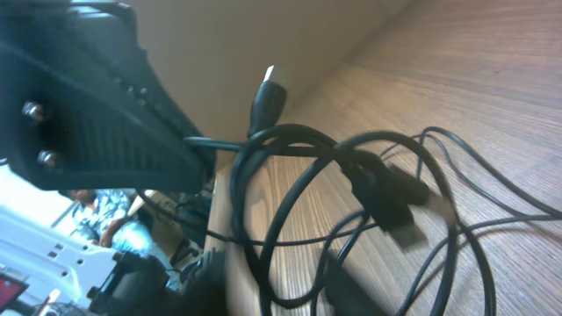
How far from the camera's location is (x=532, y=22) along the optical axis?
382 millimetres

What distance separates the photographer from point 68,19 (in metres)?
0.099

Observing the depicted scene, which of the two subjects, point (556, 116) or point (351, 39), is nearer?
point (556, 116)

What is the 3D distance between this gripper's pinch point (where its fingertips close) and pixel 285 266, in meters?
0.324

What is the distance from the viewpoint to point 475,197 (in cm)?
27.6

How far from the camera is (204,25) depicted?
2.386 ft

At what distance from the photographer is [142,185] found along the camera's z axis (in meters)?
0.102

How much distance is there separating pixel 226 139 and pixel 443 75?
1.983 ft

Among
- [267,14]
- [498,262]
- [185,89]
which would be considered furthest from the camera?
[185,89]

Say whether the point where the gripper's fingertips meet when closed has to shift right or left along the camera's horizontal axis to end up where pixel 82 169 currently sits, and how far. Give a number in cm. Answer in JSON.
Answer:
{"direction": "left", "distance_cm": 7.1}

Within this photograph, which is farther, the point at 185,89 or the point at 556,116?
the point at 185,89

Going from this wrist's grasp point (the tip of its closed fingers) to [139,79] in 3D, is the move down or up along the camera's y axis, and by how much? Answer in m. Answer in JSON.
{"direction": "up", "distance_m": 0.063}

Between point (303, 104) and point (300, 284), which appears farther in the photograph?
point (303, 104)

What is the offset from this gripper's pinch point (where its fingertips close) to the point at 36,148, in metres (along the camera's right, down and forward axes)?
(-0.086, -0.038, 0.005)

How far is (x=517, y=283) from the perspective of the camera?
211 millimetres

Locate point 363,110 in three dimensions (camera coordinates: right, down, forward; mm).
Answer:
(161, -89, 534)

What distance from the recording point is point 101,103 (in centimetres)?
9.0

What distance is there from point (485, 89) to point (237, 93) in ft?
1.969

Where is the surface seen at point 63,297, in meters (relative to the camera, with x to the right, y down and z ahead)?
(-0.236, 0.154, 0.310)

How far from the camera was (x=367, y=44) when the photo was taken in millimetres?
749

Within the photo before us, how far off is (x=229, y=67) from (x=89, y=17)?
70.4cm

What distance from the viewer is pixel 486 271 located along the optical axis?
228mm

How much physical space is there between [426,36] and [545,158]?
38.9cm

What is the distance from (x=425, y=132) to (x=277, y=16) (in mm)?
521

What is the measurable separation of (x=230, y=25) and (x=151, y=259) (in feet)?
1.949

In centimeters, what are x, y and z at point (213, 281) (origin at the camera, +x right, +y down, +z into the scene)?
(-1.5, 3.0, 6.8)

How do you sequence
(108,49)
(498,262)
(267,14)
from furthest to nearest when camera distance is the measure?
(267,14) → (498,262) → (108,49)
